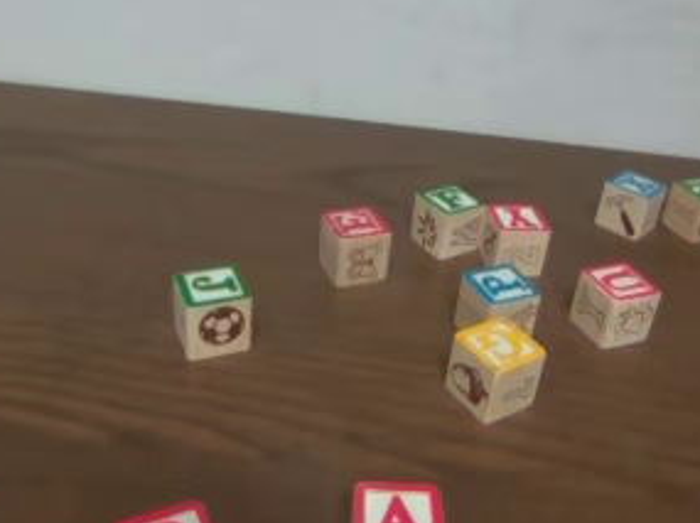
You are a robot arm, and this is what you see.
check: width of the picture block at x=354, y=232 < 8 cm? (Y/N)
Y
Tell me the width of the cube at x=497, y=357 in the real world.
4.7 cm
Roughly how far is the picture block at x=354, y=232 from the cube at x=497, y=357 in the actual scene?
11.2 cm
